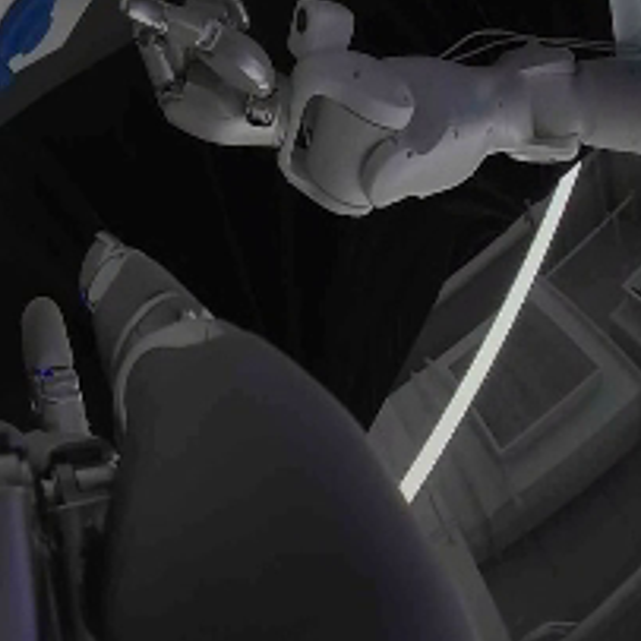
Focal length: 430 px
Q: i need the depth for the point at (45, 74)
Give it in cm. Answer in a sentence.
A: The distance from the camera to the point at (45, 74) is 41.5cm.
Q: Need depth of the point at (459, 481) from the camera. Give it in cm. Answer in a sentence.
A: The z-distance from the camera to the point at (459, 481) is 222.3cm.
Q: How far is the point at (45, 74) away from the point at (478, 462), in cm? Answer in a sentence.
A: The distance from the point at (45, 74) to the point at (478, 462) is 233.4cm.
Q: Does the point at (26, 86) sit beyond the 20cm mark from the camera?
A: Yes.
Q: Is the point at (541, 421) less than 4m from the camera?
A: Yes.
